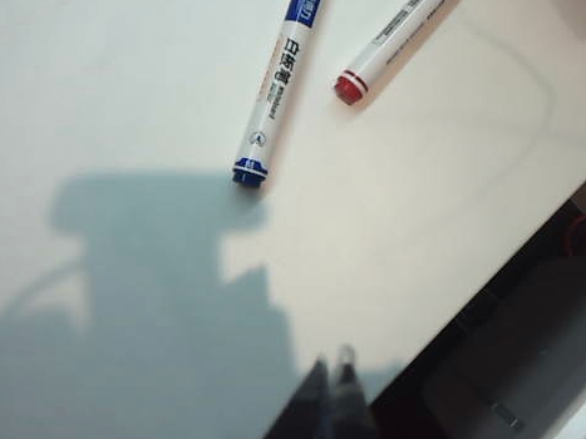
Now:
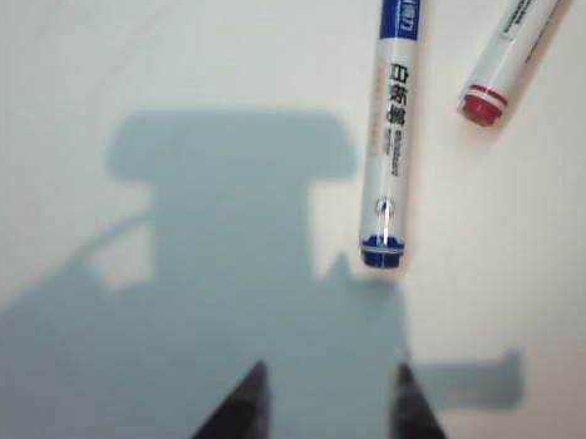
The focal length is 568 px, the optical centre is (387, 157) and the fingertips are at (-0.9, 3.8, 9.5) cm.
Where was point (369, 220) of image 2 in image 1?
[245, 147]
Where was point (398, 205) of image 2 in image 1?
[269, 140]
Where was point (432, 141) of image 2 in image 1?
[307, 105]
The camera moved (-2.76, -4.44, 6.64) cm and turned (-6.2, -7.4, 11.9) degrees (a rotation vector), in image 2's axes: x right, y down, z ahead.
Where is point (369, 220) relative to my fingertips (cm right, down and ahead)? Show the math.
In image 1: (245, 147)
Lens distortion: small
Without the rotation = (245, 147) rotated by (6.2, 7.4, -11.9) degrees = (315, 108)
Shift in y = 108 - 220 = -112 px
Pixels from centre = 108 - 157 = -49 px
Depth = (focal length * move down - pixels from centre * move ahead) / shift = (568 * (-4.44) - (-49) * 6.64) / (-112) = (-2521.92 - (-325.36)) / (-112) = -2196.56 / (-112) = 19.6 cm
Right of the camera = (x - centre x) * depth / focal length = (369 - 387) * 19.6 / 568 = -0.6 cm
Down from the camera = (y - centre y) * depth / focal length = (220 - 157) * 19.6 / 568 = 2.2 cm
Offset = (right, down, depth) - fingertips = (-0.6, 2.2, 19.6) - (-0.9, 3.8, 9.5) = (0.3, -1.6, 10.1) cm
Would closing now pinch that exact spot? no
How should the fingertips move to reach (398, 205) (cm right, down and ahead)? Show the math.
In image 1: (269, 140)
Lens distortion: small
Without the rotation = (269, 140) rotated by (6.2, 7.4, -11.9) degrees = (336, 96)
Shift in y = 96 - 205 = -109 px
Pixels from centre = 96 - 157 = -61 px
Depth = (focal length * move down - pixels from centre * move ahead) / shift = (568 * (-4.44) - (-61) * 6.64) / (-109) = (-2521.92 - (-405.04)) / (-109) = -2116.88 / (-109) = 19.4 cm
Right of the camera = (x - centre x) * depth / focal length = (398 - 387) * 19.4 / 568 = 0.4 cm
Down from the camera = (y - centre y) * depth / focal length = (205 - 157) * 19.4 / 568 = 1.6 cm
Offset = (right, down, depth) - fingertips = (0.4, 1.6, 19.4) - (-0.9, 3.8, 9.5) = (1.3, -2.2, 9.9) cm
Would closing now pinch that exact spot? no
